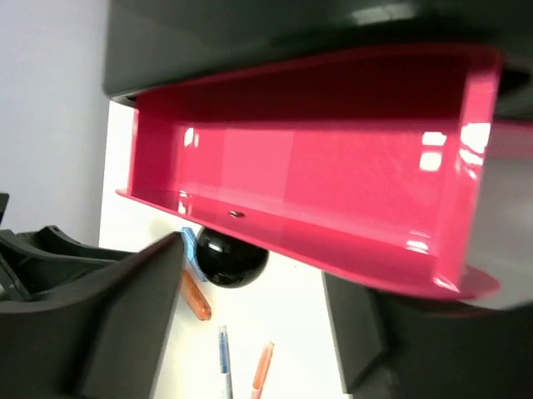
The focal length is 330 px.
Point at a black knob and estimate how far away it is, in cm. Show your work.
Pixel: (226, 253)
Edge pixels: (195, 250), (259, 274)
Apparent size = sqrt((259 - 195)^2 + (274 - 250)^2) = 68 px
Real size ≈ 2.7 cm
Distance from the camera = focal length * real size / apparent size = 330 * 2.7 / 68 = 13.1 cm
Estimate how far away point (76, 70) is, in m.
0.681
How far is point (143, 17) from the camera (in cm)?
12.0
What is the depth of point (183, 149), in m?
0.191
